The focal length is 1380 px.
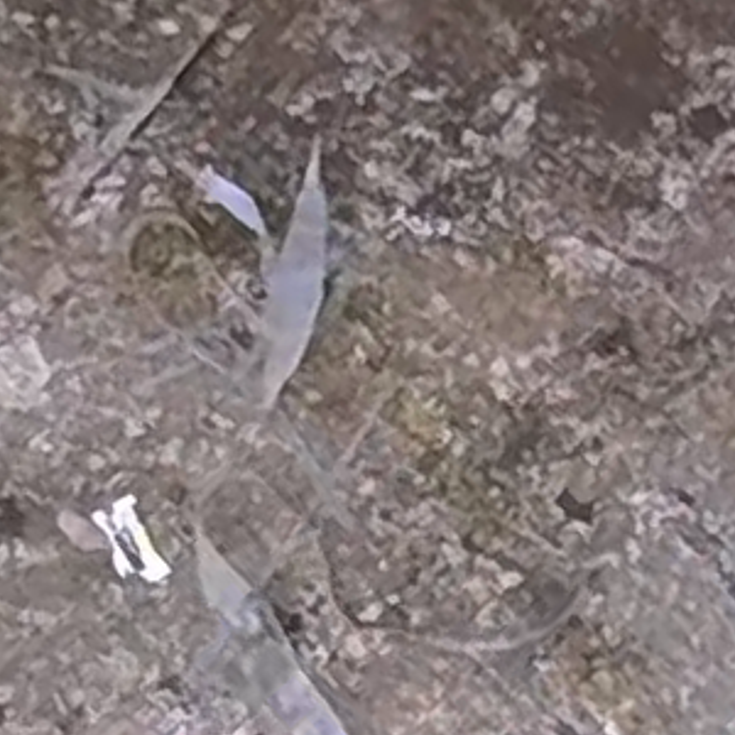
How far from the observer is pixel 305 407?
142.6cm

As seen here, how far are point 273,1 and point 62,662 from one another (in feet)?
2.717

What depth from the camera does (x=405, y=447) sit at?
4.611 feet

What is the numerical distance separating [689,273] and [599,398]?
0.182 m

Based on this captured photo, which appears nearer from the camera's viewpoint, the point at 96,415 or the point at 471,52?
the point at 96,415

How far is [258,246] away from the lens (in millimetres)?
1521

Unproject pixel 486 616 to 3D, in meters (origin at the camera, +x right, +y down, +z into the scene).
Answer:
(0.114, 0.239, 1.317)

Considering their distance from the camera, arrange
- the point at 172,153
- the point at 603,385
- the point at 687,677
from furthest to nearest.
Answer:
the point at 172,153, the point at 603,385, the point at 687,677

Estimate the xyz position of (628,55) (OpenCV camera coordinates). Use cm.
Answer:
(30.4, -36.2, 162.9)

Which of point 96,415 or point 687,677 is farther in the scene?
point 96,415

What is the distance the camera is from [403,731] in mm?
1267

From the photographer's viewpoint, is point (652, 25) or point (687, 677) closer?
point (687, 677)

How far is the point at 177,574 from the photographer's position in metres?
1.352

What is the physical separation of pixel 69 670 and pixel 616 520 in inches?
21.69

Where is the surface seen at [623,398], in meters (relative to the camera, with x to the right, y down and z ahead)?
(0.263, 0.032, 1.416)

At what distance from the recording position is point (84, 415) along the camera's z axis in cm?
143.9

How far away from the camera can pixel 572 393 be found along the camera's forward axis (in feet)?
4.660

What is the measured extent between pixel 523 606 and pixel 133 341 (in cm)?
49.3

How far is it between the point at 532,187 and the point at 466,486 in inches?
14.45

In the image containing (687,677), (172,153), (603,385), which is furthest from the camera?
(172,153)

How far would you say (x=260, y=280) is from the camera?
1.498 metres

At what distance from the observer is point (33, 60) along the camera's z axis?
167.4cm

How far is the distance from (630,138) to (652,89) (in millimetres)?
76
